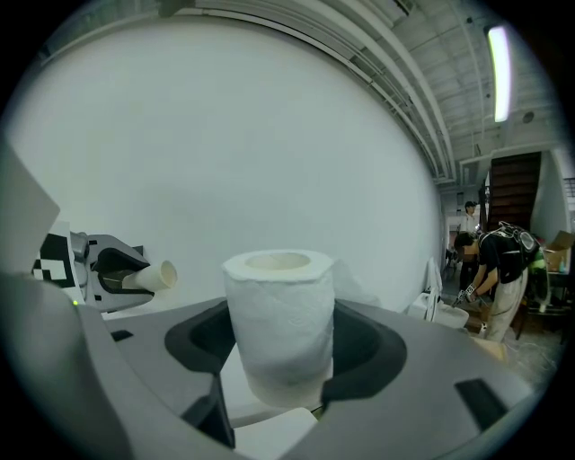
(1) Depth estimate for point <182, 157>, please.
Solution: ~27.8 cm
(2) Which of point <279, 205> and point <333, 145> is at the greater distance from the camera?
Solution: point <333, 145>
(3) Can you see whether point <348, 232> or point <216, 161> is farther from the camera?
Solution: point <348, 232>
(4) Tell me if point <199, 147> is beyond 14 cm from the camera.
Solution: yes
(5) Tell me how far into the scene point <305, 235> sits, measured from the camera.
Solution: ~43.1 cm
